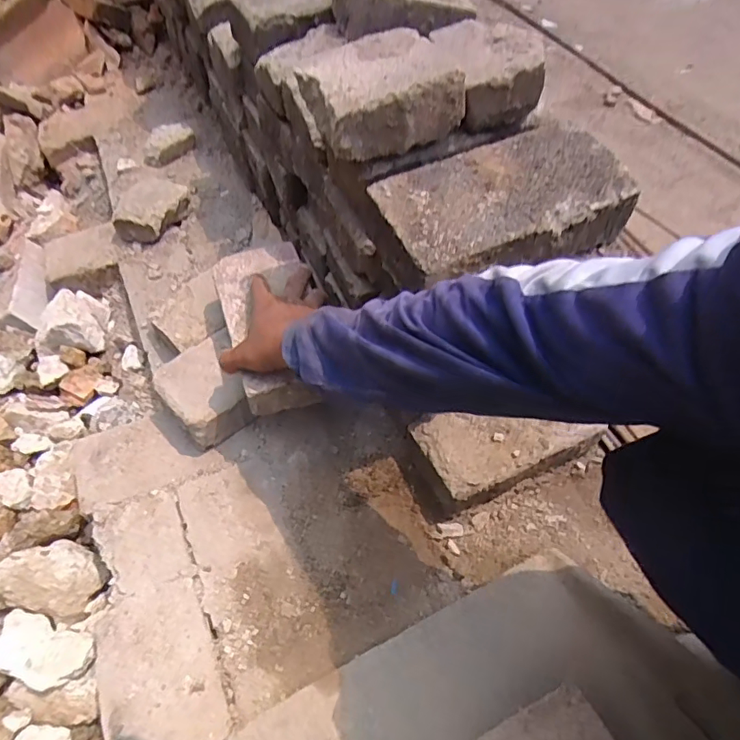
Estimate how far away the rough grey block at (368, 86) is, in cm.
45.1
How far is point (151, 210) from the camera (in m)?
0.835
